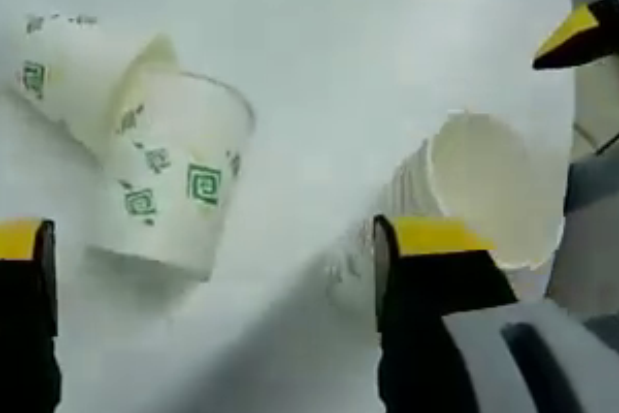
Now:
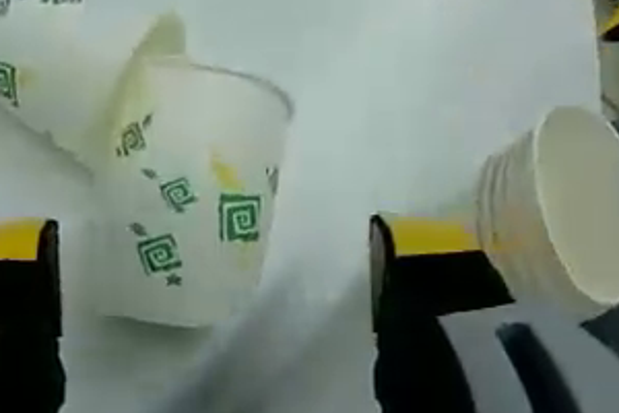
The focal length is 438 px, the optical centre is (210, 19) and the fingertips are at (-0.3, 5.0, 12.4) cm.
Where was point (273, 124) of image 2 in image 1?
[237, 121]
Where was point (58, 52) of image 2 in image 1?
[78, 59]
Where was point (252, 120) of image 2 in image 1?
[220, 117]
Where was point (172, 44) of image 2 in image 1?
[163, 56]
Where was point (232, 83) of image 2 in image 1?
[206, 86]
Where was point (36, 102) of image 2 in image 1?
[57, 96]
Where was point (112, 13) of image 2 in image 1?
[119, 31]
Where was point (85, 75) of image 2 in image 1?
[96, 78]
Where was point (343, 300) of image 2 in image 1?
[299, 293]
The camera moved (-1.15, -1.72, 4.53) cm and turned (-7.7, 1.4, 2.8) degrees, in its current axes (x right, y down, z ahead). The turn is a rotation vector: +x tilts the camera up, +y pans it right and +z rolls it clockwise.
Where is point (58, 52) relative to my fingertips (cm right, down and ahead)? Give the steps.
Match in image 1: (78, 59)
Lens distortion: small
Corrected for the turn = (78, 59) rotated by (7.7, -1.4, -2.8) degrees = (67, 7)
Disparity in y = 7 - 52 = -45 px
Pixels from centre = 7 - 19 = -12 px
Depth = (focal length · move down - pixels from centre · move ahead) / disparity = (438 · (-1.72) - (-12) · 4.53) / (-45) = (-753.36 - (-54.36)) / (-45) = -699 / (-45) = 15.5 cm
Right of the camera ≈ -5.6 cm
Down from the camera ≈ 1.2 cm
Offset = (right, down, depth) - fingertips = (-5.6, 1.2, 15.5) - (-0.3, 5.0, 12.4) = (-5.3, -3.8, 3.1) cm
If I closed now, would that point be between the fingertips? no
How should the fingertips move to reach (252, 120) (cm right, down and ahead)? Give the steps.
Match in image 1: (220, 117)
Lens distortion: small
Corrected for the turn = (220, 117) rotated by (7.7, -1.4, -2.8) degrees = (212, 56)
Disparity in y = 56 - 120 = -64 px
Pixels from centre = 56 - 19 = 37 px
Depth = (focal length · move down - pixels from centre · move ahead) / disparity = (438 · (-1.72) - 37 · 4.53) / (-64) = (-753.36 - 167.61) / (-64) = -920.97 / (-64) = 14.4 cm
Right of the camera = (x - centre x) · depth / focal length = (252 - 210) · 14.4 / 438 = 1.4 cm
Down from the camera = (y - centre y) · depth / focal length = (120 - 19) · 14.4 / 438 = 3.3 cm
Offset = (right, down, depth) - fingertips = (1.4, 3.3, 14.4) - (-0.3, 5.0, 12.4) = (1.7, -1.7, 2.0) cm
If I closed now, would that point be between the fingertips? no
